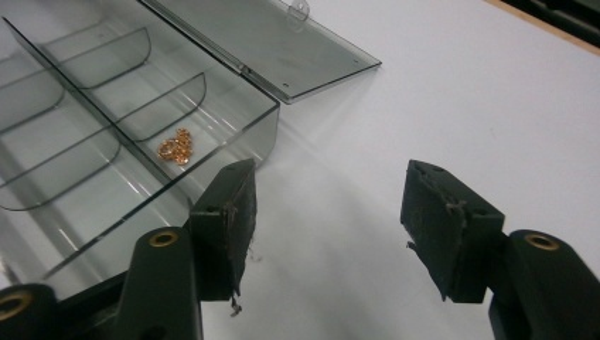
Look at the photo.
> Can you tell how far the point at 167,257 is from the camera? Use cm. Return JSON.
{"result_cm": 6.2}
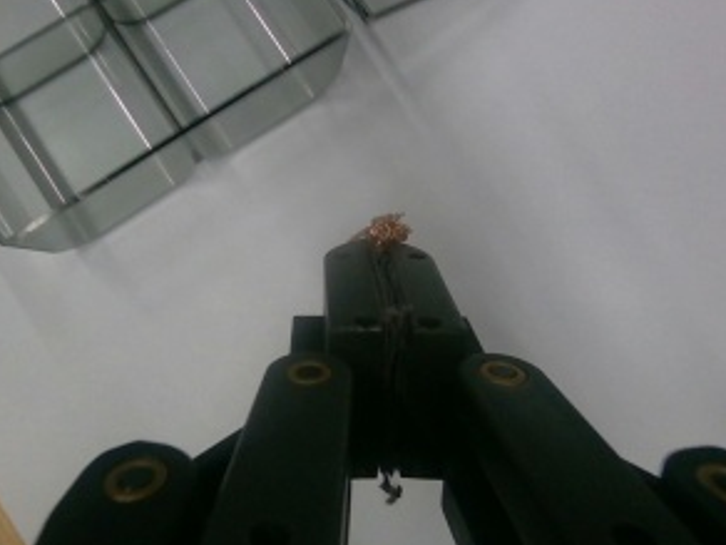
> Can you tell how far the point at 145,255 is from the camera? Use cm. Return JSON.
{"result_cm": 19.3}
